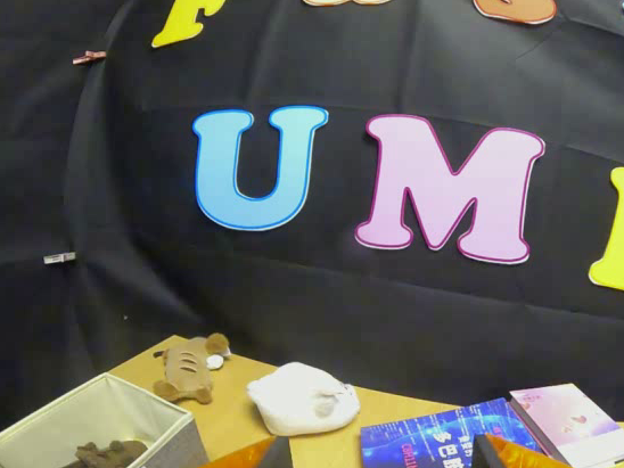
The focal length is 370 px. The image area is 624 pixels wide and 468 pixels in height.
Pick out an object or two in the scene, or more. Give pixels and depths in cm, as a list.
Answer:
- pink book (572, 426): 41.4 cm
- blue book (430, 454): 43.3 cm
- grey fabric storage box (166, 450): 34.5 cm

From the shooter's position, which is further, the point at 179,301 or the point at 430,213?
the point at 179,301

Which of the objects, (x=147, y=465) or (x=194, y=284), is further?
(x=194, y=284)

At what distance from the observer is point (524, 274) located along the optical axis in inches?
26.69

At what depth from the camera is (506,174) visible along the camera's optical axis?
0.667 metres

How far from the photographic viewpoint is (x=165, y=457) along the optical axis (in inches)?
13.38

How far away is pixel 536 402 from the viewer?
19.71 inches

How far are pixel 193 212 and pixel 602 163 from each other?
3.151ft

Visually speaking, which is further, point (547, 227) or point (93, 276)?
point (93, 276)

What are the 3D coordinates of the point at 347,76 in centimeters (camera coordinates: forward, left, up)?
(75.4, -5.9, 39.7)

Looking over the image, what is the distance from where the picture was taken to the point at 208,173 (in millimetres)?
901

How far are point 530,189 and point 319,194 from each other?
1.442 feet

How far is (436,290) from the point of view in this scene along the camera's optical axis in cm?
74.6

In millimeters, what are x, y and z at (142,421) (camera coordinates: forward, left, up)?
(465, 279, -306)

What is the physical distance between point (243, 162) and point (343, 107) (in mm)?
269

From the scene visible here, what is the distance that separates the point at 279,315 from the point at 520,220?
0.605m

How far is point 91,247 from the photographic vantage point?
3.490ft

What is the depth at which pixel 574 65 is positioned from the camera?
1.904 feet
